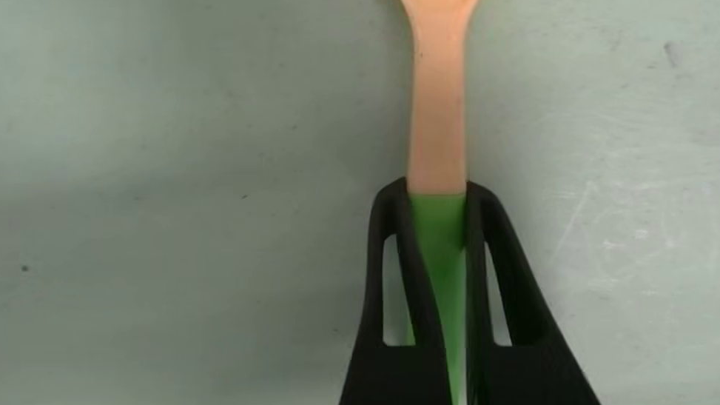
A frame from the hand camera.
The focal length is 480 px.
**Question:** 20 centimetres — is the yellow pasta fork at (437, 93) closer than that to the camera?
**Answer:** yes

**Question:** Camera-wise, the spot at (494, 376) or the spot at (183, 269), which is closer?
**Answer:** the spot at (494, 376)

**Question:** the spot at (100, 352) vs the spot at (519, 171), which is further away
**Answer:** the spot at (100, 352)

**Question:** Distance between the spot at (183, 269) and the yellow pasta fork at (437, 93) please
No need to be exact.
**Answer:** 9 centimetres

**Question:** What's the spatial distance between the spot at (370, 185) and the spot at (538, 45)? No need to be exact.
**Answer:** 6 centimetres

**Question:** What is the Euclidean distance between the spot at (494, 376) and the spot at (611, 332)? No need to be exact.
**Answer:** 8 centimetres

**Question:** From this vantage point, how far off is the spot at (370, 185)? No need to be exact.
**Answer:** 13 centimetres

